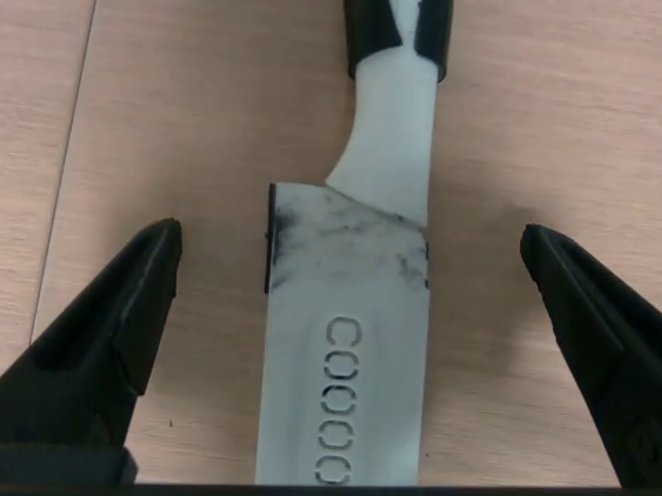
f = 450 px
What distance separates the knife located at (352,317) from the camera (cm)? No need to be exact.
It's roughly 12 cm from the lens.
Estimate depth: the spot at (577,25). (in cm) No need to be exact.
15 cm, roughly.
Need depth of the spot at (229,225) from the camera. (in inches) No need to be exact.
The spot at (229,225) sits about 6 in away.
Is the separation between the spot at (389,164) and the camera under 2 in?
No.
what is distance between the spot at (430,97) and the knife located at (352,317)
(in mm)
Around 68 mm, point to point.
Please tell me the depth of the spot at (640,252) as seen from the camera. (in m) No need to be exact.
0.15 m or so.
